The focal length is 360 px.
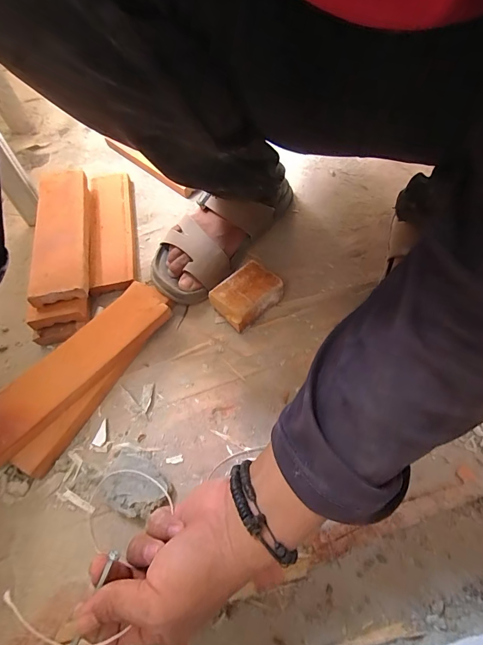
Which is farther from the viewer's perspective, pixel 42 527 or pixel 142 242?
pixel 142 242

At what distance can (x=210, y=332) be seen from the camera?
0.435m

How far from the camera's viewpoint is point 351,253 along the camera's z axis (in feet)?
1.561

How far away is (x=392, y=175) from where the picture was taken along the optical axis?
548 millimetres

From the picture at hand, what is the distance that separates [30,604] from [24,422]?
0.147 meters

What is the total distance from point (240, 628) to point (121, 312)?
31.2 cm

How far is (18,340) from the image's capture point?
454 millimetres

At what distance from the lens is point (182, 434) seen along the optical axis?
1.232 feet

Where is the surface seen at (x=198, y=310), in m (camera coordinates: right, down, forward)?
(-0.053, -0.016, 0.451)

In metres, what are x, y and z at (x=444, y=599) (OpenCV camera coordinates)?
(0.162, 0.220, 0.297)

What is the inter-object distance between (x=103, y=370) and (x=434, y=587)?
356mm

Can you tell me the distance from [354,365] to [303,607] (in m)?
0.229

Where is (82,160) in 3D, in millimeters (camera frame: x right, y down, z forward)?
(-284, -290, 631)

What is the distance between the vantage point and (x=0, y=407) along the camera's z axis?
1.204 feet

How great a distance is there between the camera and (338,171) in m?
0.557

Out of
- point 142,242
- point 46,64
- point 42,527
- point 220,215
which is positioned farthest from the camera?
point 142,242

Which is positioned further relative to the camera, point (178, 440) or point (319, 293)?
point (319, 293)

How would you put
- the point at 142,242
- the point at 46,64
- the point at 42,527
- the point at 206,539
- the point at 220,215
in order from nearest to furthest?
the point at 46,64, the point at 206,539, the point at 42,527, the point at 220,215, the point at 142,242

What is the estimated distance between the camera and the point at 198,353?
42.2 cm

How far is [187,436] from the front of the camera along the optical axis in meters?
0.374

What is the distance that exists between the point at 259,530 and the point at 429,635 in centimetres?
18.6

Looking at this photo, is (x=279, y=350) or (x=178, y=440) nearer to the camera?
(x=178, y=440)

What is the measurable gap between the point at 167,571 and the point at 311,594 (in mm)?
162
